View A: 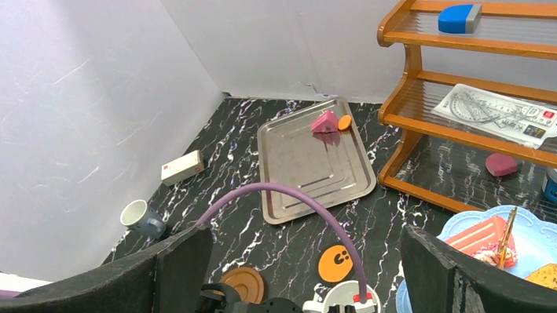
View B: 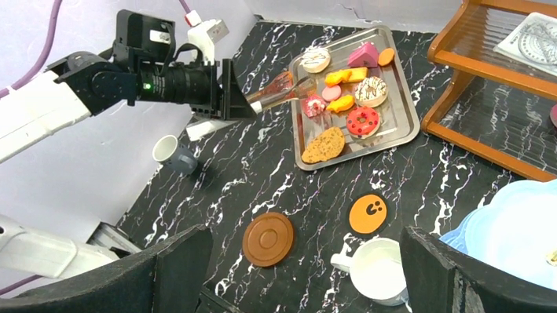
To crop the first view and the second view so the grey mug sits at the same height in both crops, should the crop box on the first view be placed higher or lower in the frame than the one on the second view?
Lower

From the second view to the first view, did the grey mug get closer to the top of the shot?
No

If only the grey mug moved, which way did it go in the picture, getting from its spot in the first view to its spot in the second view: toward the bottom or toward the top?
Toward the top

